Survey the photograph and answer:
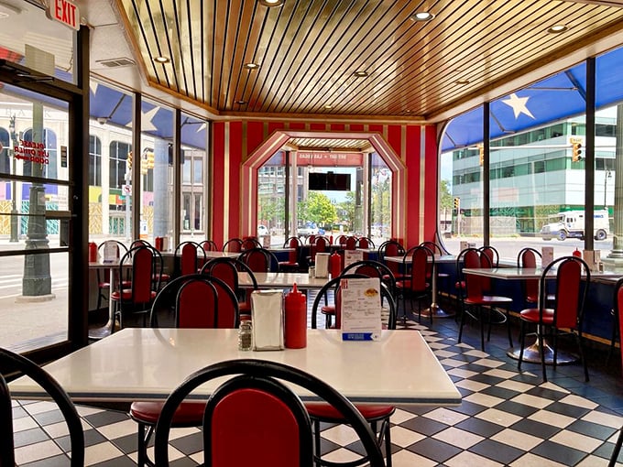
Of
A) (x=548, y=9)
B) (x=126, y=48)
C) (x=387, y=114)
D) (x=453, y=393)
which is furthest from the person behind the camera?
(x=387, y=114)

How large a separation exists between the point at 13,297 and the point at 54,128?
64.2 inches

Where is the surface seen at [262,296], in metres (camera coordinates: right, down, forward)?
(-0.19, 0.24, 1.99)

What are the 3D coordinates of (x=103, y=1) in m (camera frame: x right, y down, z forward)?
(-1.71, -1.91, 4.22)

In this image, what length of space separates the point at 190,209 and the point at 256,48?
3.92 meters

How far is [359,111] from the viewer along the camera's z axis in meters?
9.07

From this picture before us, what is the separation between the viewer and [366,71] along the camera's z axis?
21.8 ft

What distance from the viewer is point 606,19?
488 centimetres

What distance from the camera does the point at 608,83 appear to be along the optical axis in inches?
219

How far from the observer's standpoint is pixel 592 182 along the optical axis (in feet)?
18.5

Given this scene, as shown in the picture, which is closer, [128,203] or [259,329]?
[259,329]

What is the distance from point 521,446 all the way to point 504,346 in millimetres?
2561

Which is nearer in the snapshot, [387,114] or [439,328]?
[439,328]

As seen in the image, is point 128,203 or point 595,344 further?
point 128,203

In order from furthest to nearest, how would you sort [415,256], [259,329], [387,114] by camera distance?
[387,114]
[415,256]
[259,329]

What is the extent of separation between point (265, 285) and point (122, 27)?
110 inches

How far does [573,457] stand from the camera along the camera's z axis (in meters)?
2.83

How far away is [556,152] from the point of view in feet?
22.0

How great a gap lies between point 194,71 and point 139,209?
2.17 m

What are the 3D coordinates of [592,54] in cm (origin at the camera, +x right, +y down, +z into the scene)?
(308, -197, 562)

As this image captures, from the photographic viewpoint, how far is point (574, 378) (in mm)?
4270

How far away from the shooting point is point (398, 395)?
1.53m

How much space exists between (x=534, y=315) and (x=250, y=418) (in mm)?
4091
